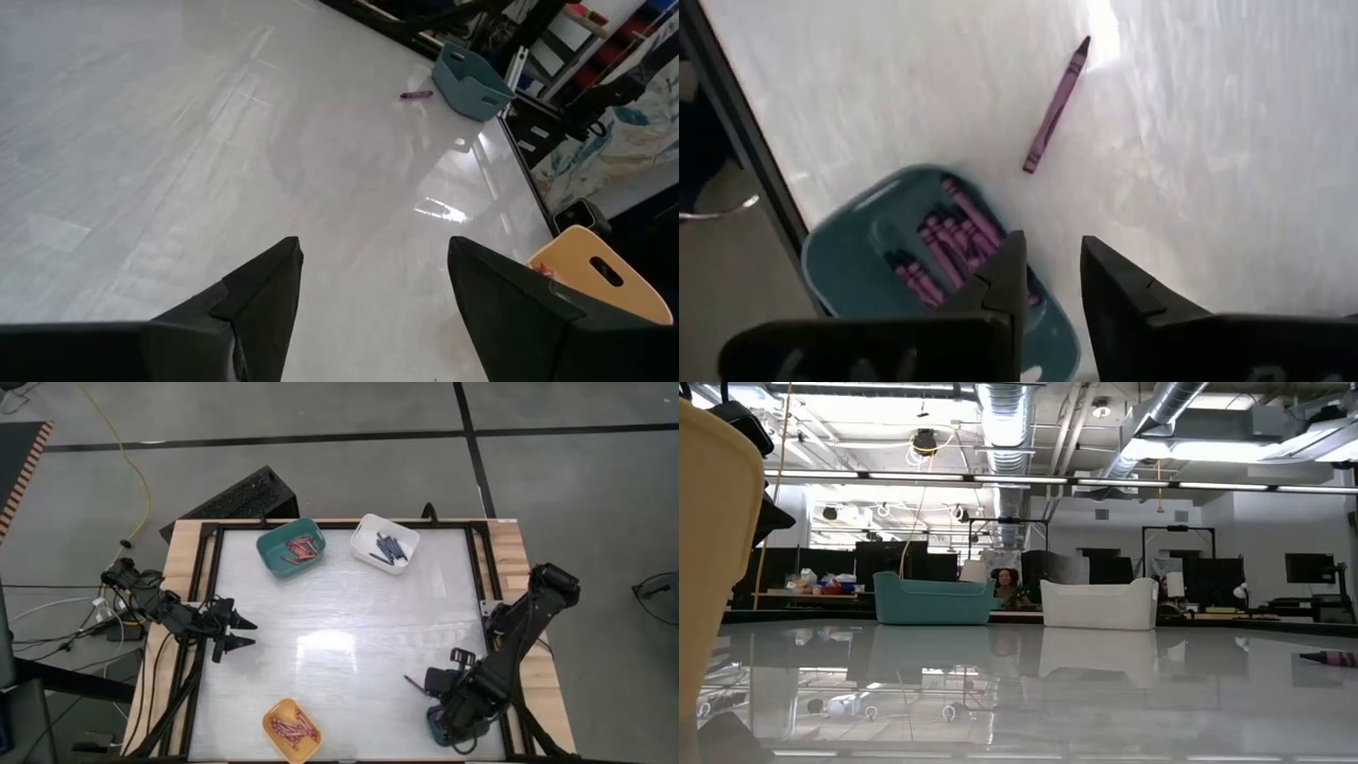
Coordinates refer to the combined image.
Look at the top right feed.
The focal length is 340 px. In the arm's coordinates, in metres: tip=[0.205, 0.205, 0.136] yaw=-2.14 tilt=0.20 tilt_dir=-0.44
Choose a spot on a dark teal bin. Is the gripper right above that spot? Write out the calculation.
Dark teal bin: at (875, 254)
Going straight down, the gripper lands at: (1043, 190)
Gap right in the image: about -0.115 m
Gap up in the image: about -0.044 m
Image right, in the arm's axes = (cos(yaw), sin(yaw)) = (cos(-2.14), sin(-2.14)) = (-0.539, -0.842)
Image up, in the arm's axes = (-sin(yaw), cos(yaw)) = (0.842, -0.539)
Move = gap right * image right + gap up * image up = -0.115 * (-0.539, -0.842) + (-0.044) * (0.842, -0.539) = (0.025, 0.121) m
Target = tip + move = (0.205, 0.205) + (0.025, 0.121) = (0.230, 0.326) m
Distance to move = sqrt(0.025^2 + 0.121^2) = 0.124 m
Lined up (within 0.02 m)? 0.124 >= 0.02, so no
